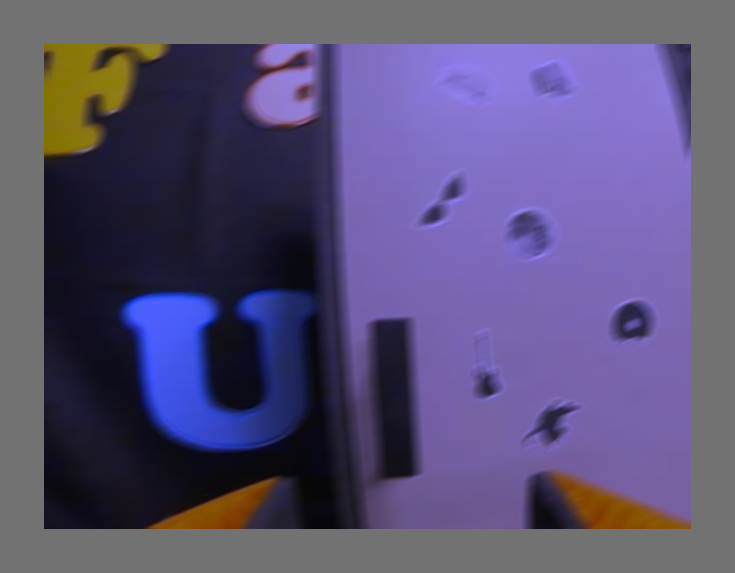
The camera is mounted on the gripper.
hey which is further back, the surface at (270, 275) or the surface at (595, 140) surface at (270, 275)
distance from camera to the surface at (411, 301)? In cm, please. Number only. 38.3
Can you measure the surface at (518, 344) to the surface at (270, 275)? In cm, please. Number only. 49.5
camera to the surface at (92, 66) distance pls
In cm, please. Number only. 71.3
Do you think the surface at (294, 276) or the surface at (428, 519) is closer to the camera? surface at (428, 519)
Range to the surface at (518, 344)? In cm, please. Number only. 38.0
